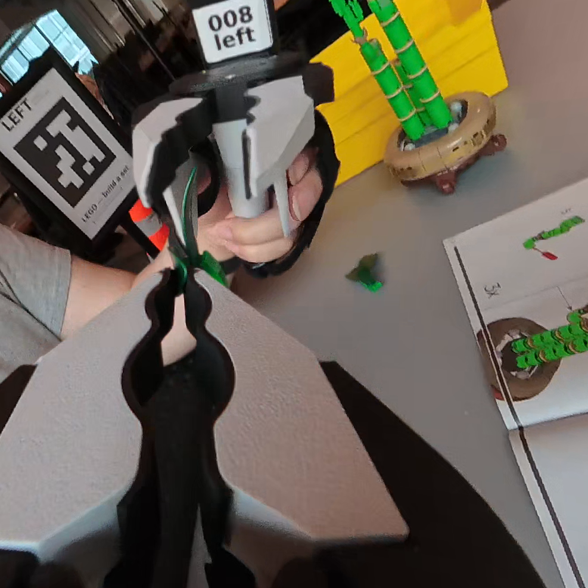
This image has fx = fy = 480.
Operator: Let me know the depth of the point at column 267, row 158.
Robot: 16.7 cm
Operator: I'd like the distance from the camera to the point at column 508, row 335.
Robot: 35.9 cm
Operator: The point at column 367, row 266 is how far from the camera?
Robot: 48.0 cm
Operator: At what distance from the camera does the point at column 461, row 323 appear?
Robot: 39.0 cm
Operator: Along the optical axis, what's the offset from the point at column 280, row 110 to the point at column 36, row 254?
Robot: 25.7 cm
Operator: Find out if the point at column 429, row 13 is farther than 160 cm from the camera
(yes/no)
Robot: no
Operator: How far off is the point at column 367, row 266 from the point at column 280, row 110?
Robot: 30.0 cm
